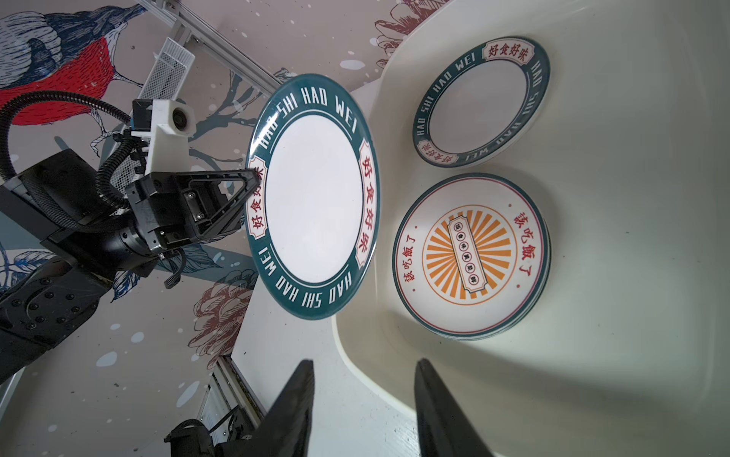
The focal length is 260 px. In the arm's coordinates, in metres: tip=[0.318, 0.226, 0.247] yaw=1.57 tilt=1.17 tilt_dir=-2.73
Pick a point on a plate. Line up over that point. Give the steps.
Plate: pixel (313, 206)
Spot straight below the gripper: (531, 378)
Offset right in the image ~ -0.079 m
Offset up in the image ~ 0.119 m
Image right, in the arm's axes = (cos(yaw), sin(yaw)) = (cos(1.57), sin(1.57)) = (0.001, 1.000)
Image up, in the arm's axes = (-sin(yaw), cos(yaw)) = (-1.000, 0.001)
Move = offset right * image right + offset up * image up = -0.079 * (0.001, 1.000) + 0.119 * (-1.000, 0.001) = (-0.119, -0.079) m
New position = tip + move = (0.318, 0.226) + (-0.119, -0.079) = (0.199, 0.147) m
Distance to move = sqrt((-0.119)**2 + (-0.079)**2) = 0.143 m
Lined up before the move (within 0.02 m)? 0.143 >= 0.02, so no
